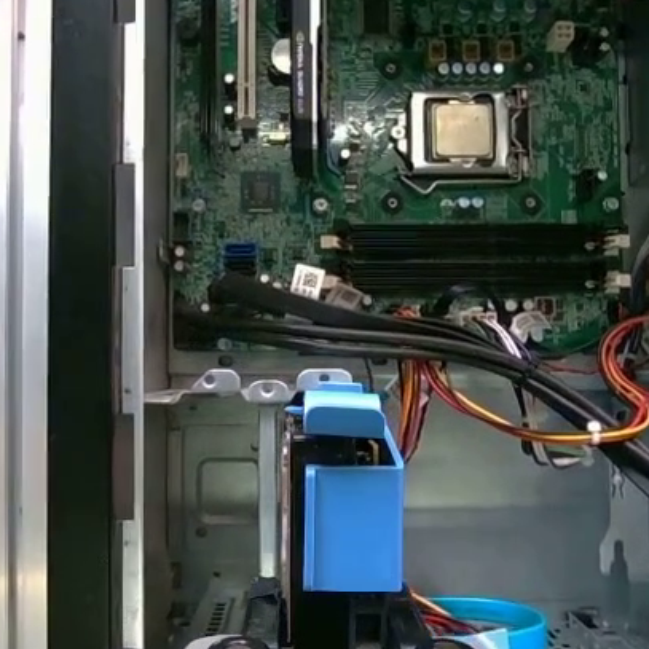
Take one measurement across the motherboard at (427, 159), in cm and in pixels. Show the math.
Actual size ≈ 24.3 cm
Opposite edges: (173, 159), (621, 159)
Apparent size = 621 - 173 = 448 px
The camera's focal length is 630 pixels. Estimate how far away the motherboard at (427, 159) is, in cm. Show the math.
Depth = focal length · actual size / apparent size = 630 · 24.3 / 448 = 34.2 cm
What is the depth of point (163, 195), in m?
0.329
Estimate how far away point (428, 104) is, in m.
0.337
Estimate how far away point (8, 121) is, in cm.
36.4
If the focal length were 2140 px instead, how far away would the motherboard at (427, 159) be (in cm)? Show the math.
Depth = focal length · actual size / apparent size = 2140 · 24.3 / 448 = 116.1 cm
